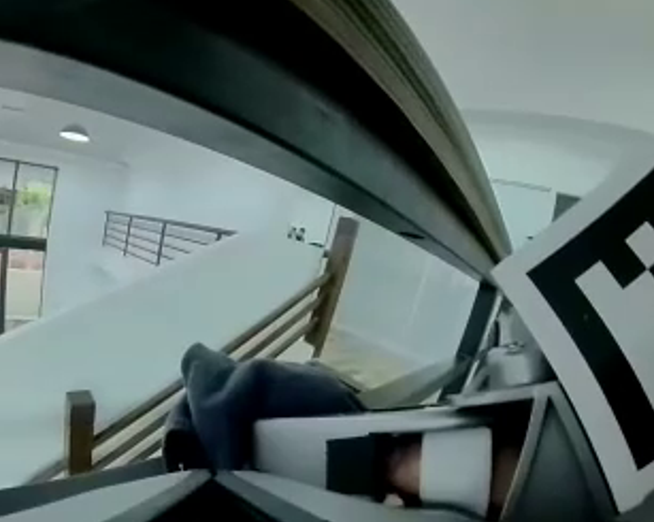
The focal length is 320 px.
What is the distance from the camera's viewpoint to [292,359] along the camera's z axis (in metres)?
2.603

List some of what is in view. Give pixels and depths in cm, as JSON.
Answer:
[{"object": "cloth", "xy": [243, 397], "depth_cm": 14.1}]

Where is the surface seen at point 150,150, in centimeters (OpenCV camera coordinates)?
(-316.2, -223.5, 542.9)

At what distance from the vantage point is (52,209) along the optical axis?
5.270 m

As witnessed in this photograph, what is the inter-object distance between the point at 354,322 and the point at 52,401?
398.3 cm

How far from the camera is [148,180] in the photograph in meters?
5.352

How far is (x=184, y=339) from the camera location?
1.725m

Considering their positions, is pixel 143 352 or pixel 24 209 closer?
pixel 143 352

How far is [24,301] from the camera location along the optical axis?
16.402ft

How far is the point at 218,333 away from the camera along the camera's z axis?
1.931 meters

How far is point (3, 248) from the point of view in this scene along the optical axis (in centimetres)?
453.7

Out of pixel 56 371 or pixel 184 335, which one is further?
pixel 184 335

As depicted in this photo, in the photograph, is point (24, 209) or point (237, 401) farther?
point (24, 209)

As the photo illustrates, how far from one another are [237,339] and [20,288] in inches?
260.31

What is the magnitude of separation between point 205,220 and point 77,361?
319.0 centimetres

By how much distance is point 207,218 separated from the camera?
4.182 meters

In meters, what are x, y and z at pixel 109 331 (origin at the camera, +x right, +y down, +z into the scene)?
(-1.075, 0.338, 1.343)

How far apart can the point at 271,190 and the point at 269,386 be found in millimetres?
3591
